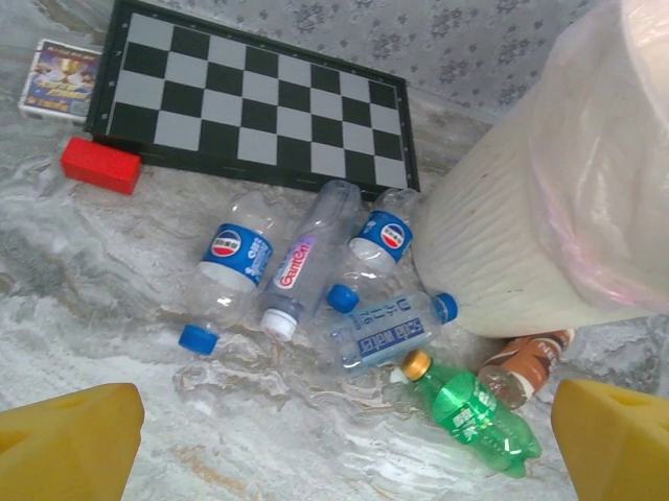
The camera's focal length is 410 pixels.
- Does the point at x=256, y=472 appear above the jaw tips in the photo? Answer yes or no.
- No.
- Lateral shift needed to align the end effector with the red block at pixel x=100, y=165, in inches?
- My estimate is 8.8 in left.
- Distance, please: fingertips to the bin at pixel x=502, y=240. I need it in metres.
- Distance is 0.312 m.
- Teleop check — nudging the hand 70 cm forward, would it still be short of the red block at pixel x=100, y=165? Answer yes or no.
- No
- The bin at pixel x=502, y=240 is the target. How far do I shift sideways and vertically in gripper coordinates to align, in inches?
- Shift 5.5 in right and 3.0 in down.
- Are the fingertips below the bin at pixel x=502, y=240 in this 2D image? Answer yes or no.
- Yes.
